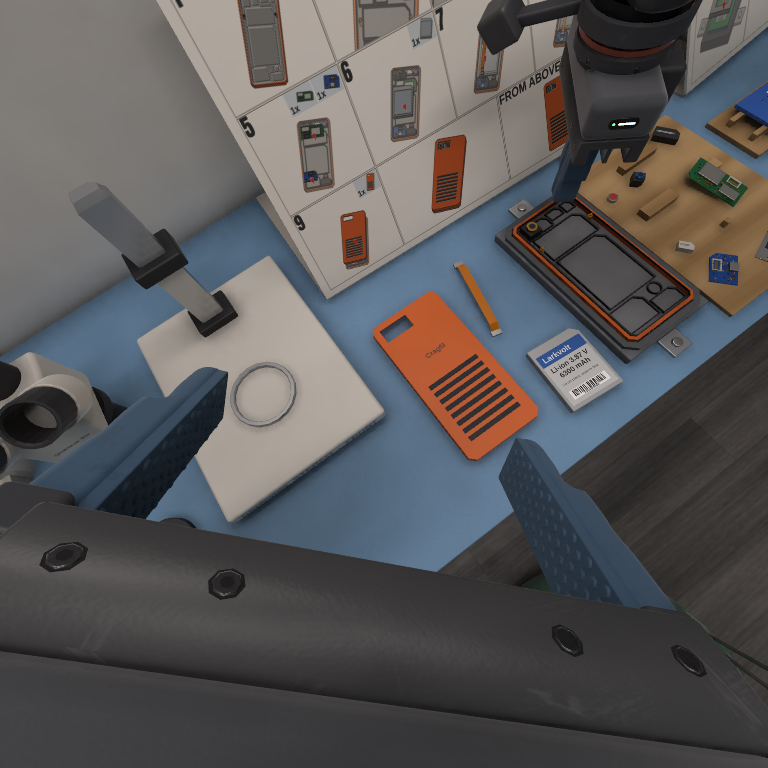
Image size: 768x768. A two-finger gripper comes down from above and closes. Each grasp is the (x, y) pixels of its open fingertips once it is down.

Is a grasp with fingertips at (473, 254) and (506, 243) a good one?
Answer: No

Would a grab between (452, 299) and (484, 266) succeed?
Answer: Yes

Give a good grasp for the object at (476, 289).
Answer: [[463, 302], [489, 291]]

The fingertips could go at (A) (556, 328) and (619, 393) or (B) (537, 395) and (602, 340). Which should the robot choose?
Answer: A

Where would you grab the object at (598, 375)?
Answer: [[547, 333], [597, 408]]

